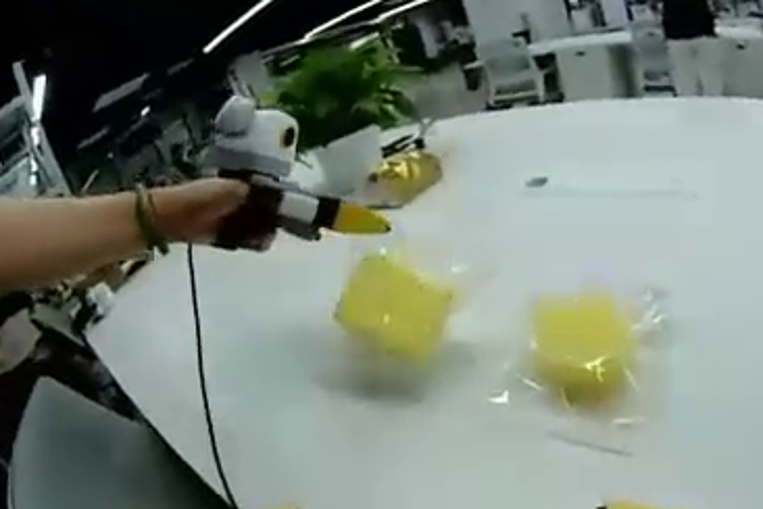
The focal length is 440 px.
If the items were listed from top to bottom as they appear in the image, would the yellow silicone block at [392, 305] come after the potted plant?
yes
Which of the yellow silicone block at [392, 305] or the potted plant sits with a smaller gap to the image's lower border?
the yellow silicone block
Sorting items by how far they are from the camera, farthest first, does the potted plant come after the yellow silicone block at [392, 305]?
no
